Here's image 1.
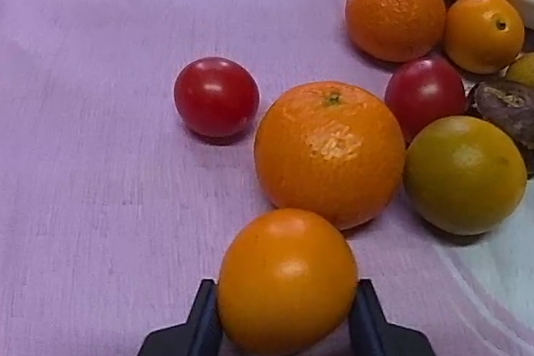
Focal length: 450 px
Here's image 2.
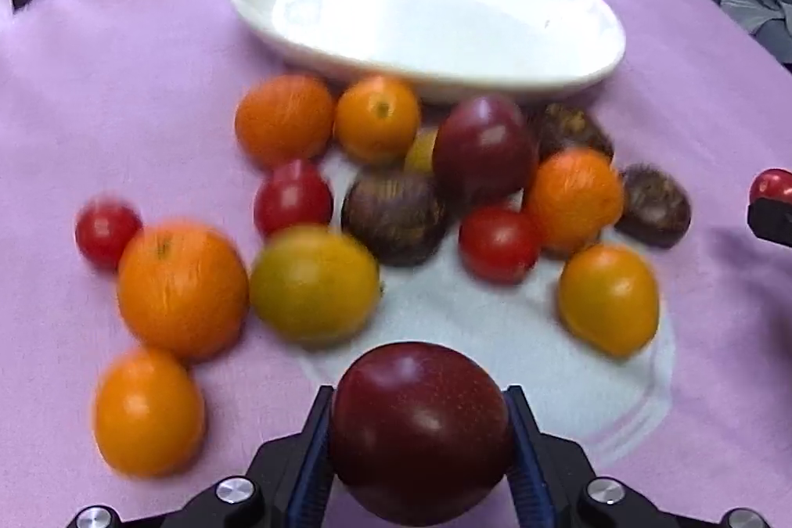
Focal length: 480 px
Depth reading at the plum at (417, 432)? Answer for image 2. 3.7 in
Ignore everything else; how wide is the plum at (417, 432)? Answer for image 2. 1.6 in
